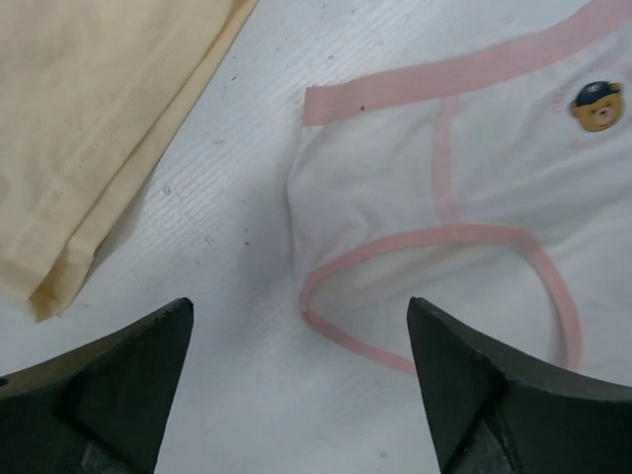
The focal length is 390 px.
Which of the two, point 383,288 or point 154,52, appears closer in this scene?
point 154,52

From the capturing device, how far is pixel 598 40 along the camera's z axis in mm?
177

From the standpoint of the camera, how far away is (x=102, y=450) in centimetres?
8.4

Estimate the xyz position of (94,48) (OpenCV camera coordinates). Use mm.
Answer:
(-94, -79, 157)

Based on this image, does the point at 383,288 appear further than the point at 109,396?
Yes

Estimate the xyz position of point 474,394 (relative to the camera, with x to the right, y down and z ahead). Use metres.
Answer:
(0.035, 0.035, 0.087)

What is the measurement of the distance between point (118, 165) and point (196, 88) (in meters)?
0.048

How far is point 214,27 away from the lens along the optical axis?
0.165 metres

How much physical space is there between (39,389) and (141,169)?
126mm

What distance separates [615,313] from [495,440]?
180 mm

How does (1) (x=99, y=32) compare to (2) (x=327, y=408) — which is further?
(2) (x=327, y=408)

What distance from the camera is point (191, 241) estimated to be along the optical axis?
0.614 ft

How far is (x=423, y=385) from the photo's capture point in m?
0.128

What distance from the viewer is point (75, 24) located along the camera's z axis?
154 millimetres

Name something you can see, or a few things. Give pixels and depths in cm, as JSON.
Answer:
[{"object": "beige underwear", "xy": [99, 118], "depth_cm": 16.2}]

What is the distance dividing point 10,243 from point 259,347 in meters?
0.118

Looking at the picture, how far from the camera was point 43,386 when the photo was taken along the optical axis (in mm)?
69

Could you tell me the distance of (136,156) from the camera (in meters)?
0.171
